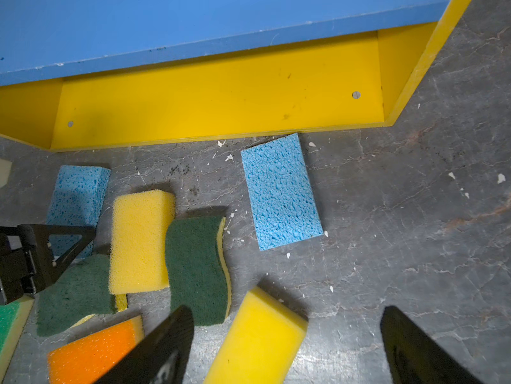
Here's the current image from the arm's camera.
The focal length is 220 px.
Prompt: Imagine looking back at the camera from the far side of the scene. Would the orange sponge near (80, 362) be on your left or right compared to the light blue sponge near (285, 213)?
Response: Right.

Prompt: To set a cup at the far left of the pair in the image, next to which object should it go, the orange sponge near (80, 362) or the light blue sponge near (285, 213)?
Response: The orange sponge.

